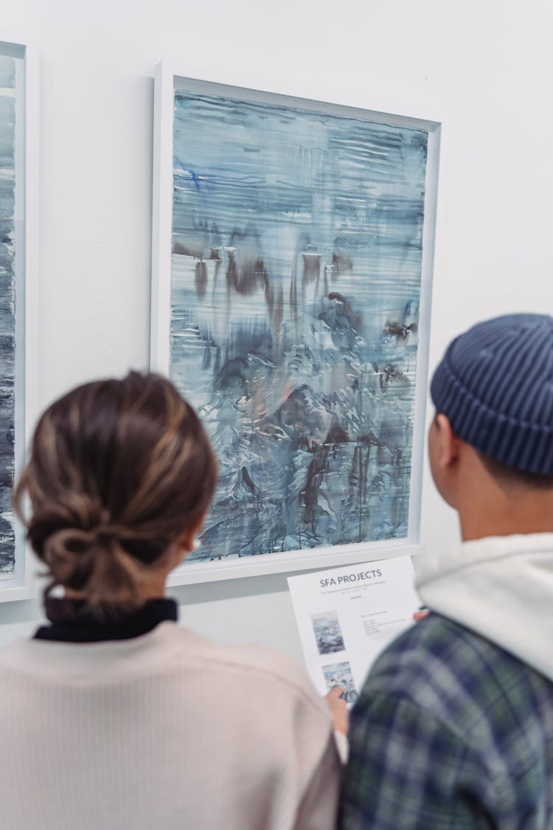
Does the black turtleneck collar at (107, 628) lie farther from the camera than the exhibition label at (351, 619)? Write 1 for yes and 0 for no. 0
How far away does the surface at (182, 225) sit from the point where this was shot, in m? 1.93 metres
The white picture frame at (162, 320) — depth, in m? 1.93 metres
